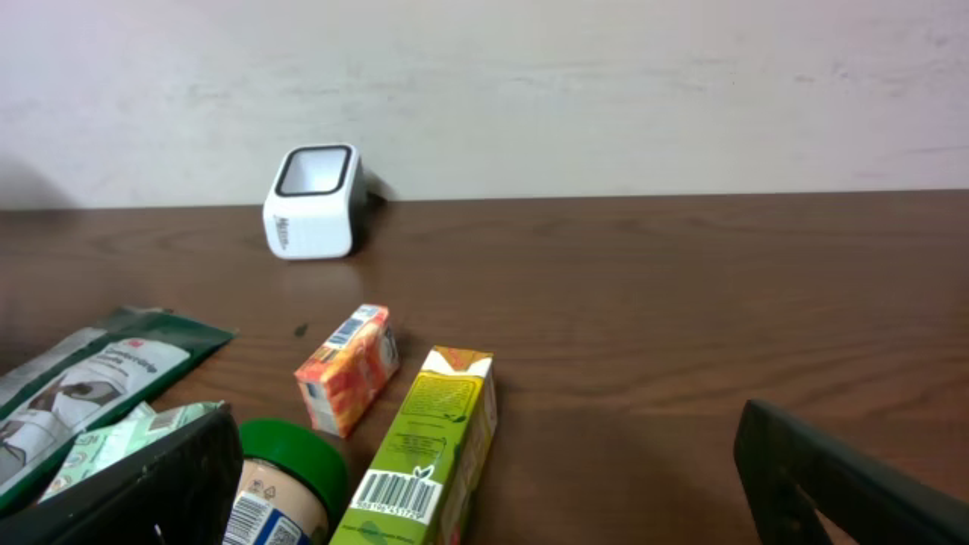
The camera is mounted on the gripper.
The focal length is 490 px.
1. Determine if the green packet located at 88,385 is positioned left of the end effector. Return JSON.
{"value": true}
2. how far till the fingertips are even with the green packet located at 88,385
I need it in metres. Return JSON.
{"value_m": 0.199}
